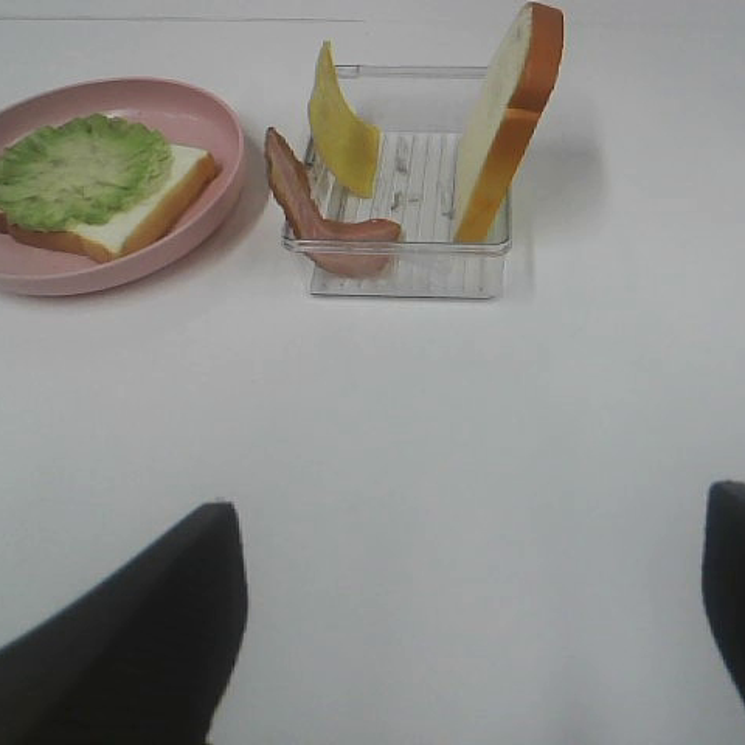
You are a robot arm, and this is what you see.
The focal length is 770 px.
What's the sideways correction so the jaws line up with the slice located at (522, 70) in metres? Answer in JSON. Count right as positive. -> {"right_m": 0.04}
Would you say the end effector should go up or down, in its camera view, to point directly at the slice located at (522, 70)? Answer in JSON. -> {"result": "up"}
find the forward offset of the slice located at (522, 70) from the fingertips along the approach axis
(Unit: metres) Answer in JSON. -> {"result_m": 0.34}
